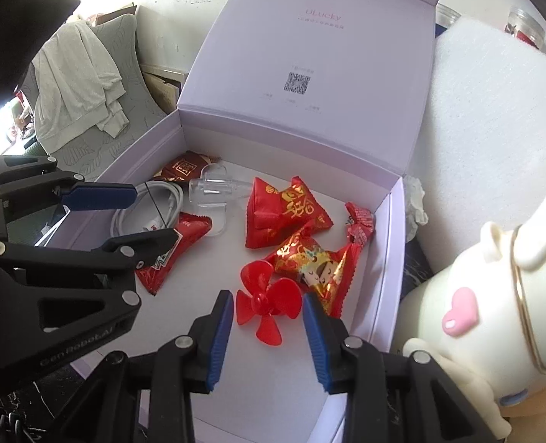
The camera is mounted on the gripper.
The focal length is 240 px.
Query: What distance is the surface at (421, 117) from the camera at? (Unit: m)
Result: approx. 0.160m
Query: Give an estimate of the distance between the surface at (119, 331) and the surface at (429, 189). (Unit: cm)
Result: approx. 23.8cm
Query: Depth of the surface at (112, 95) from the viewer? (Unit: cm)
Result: approx. 55.6cm
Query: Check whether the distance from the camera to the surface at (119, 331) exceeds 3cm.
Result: yep
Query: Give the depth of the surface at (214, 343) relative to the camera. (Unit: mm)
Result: approx. 76mm
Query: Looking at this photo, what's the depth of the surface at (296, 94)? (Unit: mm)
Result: approx. 181mm
